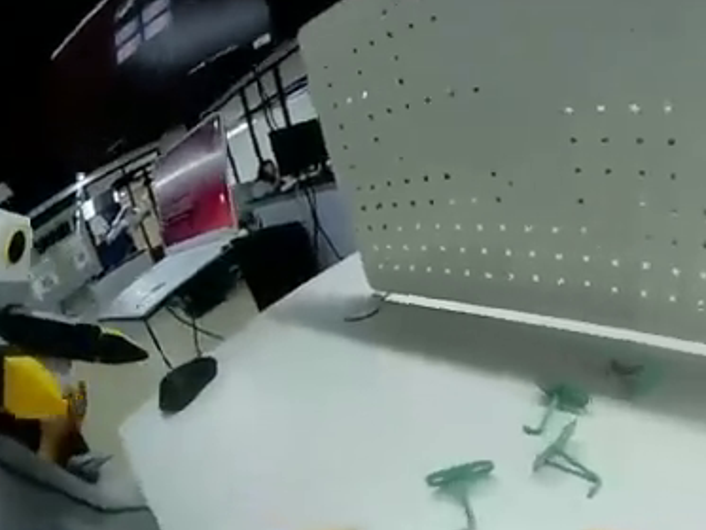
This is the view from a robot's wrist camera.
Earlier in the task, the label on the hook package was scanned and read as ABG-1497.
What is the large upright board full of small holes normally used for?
It is normally used for hanging tools or other items on hooks fitted into its holes.
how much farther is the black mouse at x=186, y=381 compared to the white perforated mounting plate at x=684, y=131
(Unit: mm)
285
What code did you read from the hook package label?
ABG-1497
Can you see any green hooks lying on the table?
Yes, there are green hooks lying on the white table.
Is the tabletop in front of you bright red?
No, the tabletop in front of you is white.
